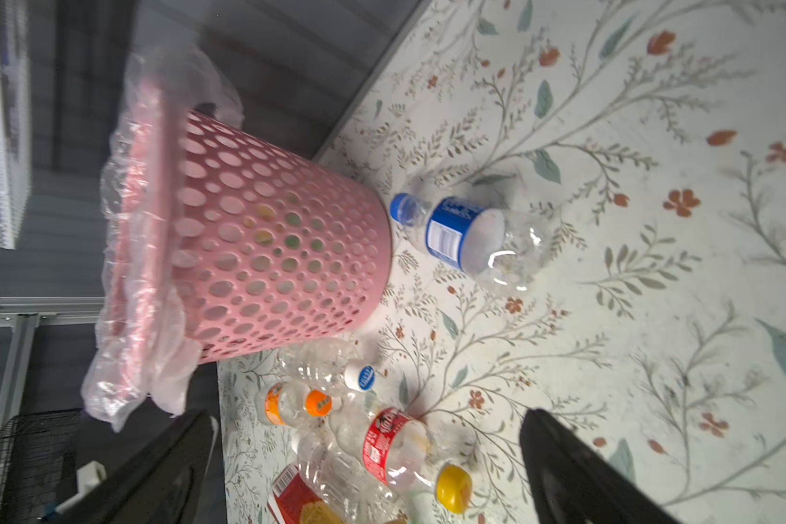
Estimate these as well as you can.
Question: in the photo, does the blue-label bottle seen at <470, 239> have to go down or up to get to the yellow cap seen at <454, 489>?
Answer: Down.

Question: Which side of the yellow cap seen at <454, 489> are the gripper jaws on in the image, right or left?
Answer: Left.

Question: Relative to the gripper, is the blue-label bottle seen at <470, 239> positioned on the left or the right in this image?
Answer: Right.

